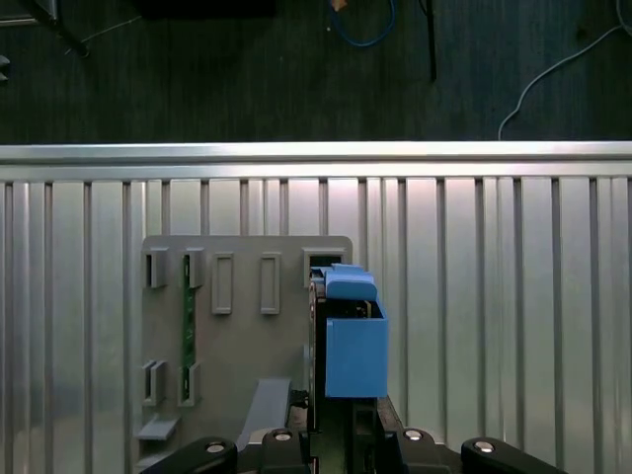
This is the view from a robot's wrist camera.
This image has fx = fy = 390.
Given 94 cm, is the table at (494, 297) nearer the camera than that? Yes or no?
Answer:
yes
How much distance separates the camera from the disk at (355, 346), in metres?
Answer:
It's 0.120 m away.
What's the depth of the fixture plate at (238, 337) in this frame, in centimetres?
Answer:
Roughly 38.2 cm from the viewpoint.
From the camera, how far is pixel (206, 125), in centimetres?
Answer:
Roughly 121.9 cm from the viewpoint.
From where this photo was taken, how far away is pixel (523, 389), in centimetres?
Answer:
About 39.3 cm from the camera.
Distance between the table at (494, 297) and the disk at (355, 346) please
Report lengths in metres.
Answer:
It comes to 0.323 m.
